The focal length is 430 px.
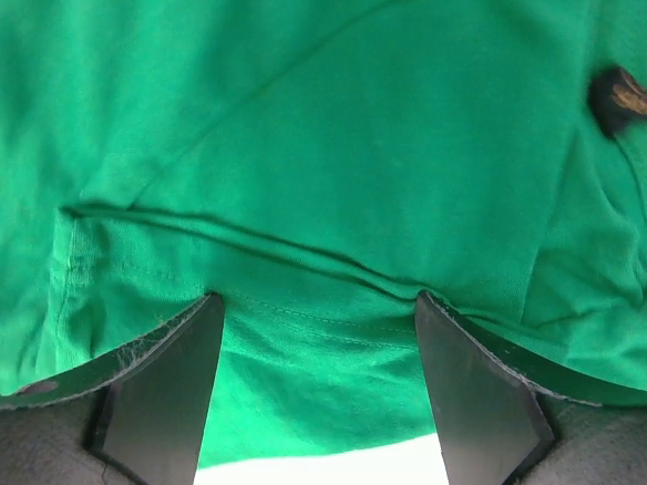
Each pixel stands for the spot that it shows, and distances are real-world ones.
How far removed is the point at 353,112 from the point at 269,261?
5.4 cm

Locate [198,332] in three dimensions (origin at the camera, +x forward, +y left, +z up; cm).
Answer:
(12.0, 3.5, -2.5)

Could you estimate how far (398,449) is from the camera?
0.599 feet

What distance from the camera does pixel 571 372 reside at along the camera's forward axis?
0.083 metres

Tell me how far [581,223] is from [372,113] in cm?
7.4

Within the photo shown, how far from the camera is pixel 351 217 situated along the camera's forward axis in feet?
0.443

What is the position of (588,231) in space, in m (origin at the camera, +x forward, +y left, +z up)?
(0.135, -0.083, 0.003)

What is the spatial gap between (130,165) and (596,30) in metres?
0.139

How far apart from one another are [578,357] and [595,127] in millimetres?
74

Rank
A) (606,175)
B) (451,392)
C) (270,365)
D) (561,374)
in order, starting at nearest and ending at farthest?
(561,374) → (451,392) → (606,175) → (270,365)

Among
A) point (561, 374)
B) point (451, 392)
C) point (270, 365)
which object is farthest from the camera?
point (270, 365)

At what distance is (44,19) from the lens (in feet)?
0.390

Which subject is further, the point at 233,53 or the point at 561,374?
the point at 233,53

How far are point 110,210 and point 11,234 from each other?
0.114 feet

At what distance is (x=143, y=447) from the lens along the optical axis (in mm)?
84

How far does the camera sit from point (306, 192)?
0.133 m

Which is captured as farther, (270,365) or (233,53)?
(270,365)

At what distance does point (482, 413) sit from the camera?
8.8 cm

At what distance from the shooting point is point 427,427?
0.558 feet

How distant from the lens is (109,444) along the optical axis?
7.0 centimetres

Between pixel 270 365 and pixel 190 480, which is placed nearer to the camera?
pixel 190 480

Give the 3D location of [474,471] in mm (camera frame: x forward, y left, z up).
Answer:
(93, -33, -50)

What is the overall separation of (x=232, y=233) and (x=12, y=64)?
0.256 feet
